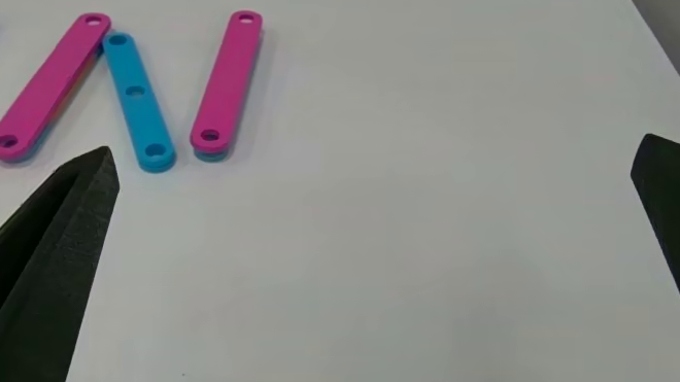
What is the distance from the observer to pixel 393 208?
12.25 inches

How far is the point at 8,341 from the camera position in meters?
0.083

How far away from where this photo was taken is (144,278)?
0.877 feet

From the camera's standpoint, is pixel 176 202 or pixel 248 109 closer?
pixel 176 202

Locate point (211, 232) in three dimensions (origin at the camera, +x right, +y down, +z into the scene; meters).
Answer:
(-0.056, 0.018, 0.289)

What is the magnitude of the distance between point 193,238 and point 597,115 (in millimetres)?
240

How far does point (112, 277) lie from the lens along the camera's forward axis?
0.872ft

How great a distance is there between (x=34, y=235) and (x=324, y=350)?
164 millimetres

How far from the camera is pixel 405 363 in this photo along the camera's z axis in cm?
25.0

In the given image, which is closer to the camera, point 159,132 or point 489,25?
point 159,132

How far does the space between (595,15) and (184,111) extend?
0.992ft

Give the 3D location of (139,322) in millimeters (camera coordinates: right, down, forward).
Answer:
(-76, 50, 251)

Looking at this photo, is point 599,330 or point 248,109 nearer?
point 599,330

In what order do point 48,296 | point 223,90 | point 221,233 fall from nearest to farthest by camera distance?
point 48,296, point 221,233, point 223,90

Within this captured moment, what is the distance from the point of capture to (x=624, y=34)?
1.514 feet

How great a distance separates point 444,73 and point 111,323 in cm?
24.2

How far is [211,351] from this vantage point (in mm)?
246

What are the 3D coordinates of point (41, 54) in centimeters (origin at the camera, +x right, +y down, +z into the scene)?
(-16.9, -7.8, 37.5)

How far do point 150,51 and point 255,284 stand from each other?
0.183m

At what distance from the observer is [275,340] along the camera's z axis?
0.252 metres

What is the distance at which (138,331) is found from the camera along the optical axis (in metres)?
0.249

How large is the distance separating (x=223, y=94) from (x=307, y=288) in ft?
0.410

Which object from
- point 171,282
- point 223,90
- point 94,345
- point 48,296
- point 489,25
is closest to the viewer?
point 48,296
